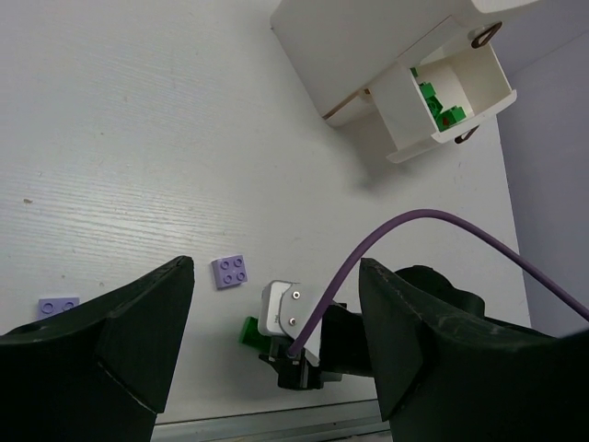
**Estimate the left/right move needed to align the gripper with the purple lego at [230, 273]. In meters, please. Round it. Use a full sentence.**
Centering the tool tip on the purple lego at [230, 273] calls for a sideways translation of 0.06 m to the left.

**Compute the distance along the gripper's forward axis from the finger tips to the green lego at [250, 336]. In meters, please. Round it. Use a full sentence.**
Along the tool axis, the green lego at [250, 336] sits beyond the tool tip by 0.08 m.

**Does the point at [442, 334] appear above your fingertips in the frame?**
No.

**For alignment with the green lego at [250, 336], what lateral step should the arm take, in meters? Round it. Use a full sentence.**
The lateral shift required before the jaws line up with the green lego at [250, 336] is 0.04 m to the left.

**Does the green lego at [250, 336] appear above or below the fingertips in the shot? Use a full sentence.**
In the shot, the green lego at [250, 336] is below the fingertips.

